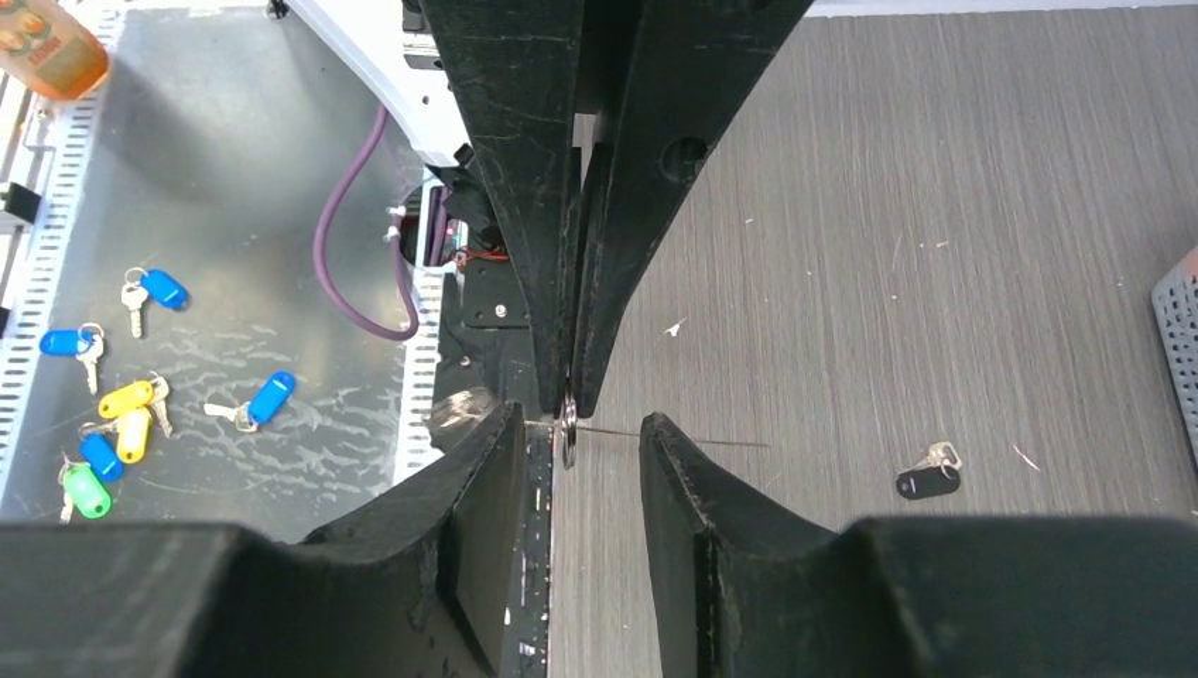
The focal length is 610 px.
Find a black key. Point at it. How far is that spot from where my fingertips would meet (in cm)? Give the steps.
Where the fingertips would meet: at (579, 420), depth ≈ 14.9 cm
Black key: at (921, 483), depth ≈ 47.3 cm
Forward = object depth - fingertip depth = 47.3 - 14.9 = 32.4 cm
Right of the fingertips ≈ 26.0 cm
Down from the fingertips ≈ 8.9 cm
Total distance = √(forward² + right² + down²) = √(32.4² + 26.0² + 8.9²) = 42.5 cm
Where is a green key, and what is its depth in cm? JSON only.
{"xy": [81, 483], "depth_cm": 50.2}
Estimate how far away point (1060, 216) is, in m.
0.53
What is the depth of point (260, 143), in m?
0.59
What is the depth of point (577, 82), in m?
0.10
